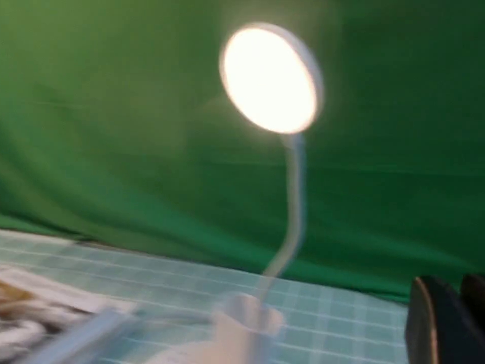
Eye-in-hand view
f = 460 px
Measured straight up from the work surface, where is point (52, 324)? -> roughly 3.9 cm
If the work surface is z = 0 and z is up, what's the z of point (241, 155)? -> roughly 17.8 cm
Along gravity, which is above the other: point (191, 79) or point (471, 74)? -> point (471, 74)
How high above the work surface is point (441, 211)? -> roughly 14.3 cm
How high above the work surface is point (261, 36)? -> roughly 33.3 cm
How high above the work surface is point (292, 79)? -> roughly 30.7 cm
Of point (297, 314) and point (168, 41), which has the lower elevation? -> point (297, 314)
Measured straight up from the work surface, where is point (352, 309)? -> roughly 0.0 cm
